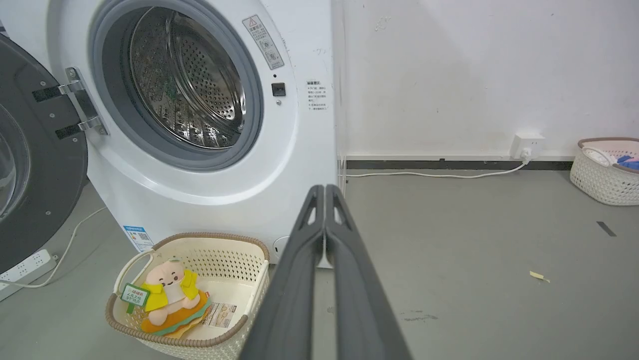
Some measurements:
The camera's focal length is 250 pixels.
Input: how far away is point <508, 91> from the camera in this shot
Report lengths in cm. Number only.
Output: 81.6
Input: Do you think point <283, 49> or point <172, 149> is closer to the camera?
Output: point <283, 49>
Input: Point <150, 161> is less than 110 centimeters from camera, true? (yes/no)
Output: yes
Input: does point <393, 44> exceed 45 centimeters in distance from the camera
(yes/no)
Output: yes
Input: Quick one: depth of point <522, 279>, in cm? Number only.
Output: 58.5
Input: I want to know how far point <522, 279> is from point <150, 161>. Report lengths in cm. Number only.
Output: 93.0
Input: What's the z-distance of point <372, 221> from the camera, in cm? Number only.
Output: 80.5
